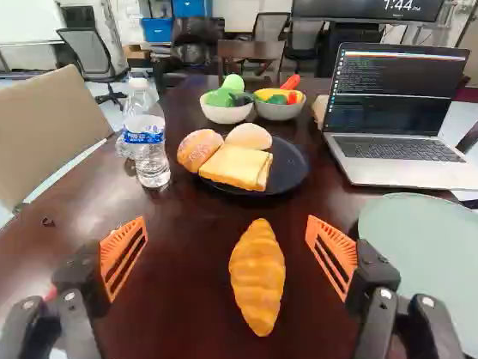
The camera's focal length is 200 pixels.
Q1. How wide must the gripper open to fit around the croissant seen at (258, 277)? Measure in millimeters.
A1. 63

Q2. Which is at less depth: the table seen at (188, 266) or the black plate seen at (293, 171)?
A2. table

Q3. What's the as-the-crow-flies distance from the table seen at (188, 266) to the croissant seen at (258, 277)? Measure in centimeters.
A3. 9.9

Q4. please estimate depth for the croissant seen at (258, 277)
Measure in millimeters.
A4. 221

